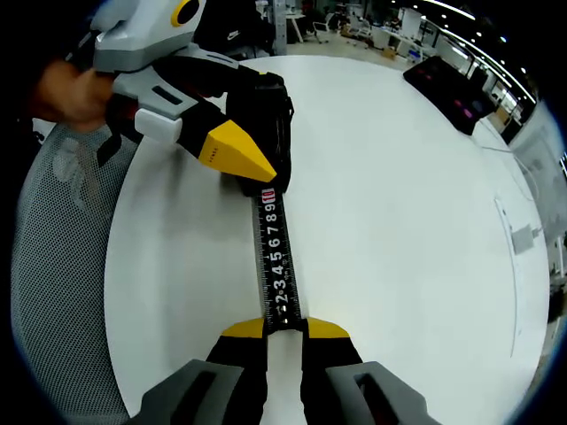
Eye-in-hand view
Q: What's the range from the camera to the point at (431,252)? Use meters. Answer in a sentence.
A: The point at (431,252) is at a depth of 0.139 m.
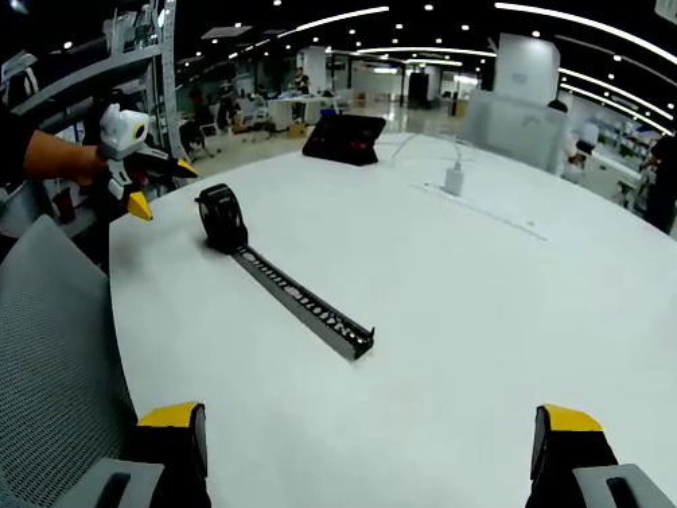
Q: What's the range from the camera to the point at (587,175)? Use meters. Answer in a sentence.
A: The point at (587,175) is at a depth of 1.636 m.
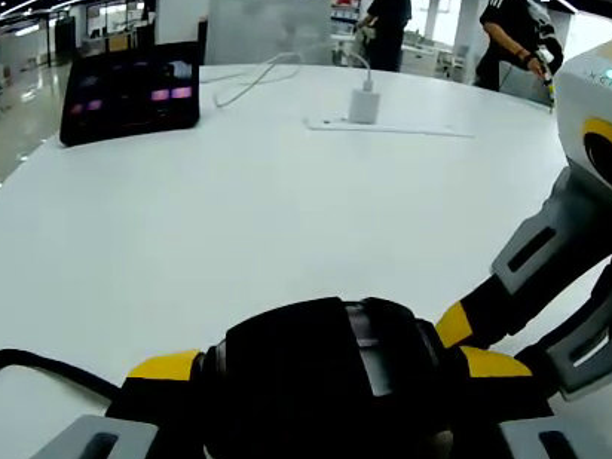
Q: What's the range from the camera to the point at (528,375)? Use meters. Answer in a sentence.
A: The point at (528,375) is at a depth of 0.071 m.
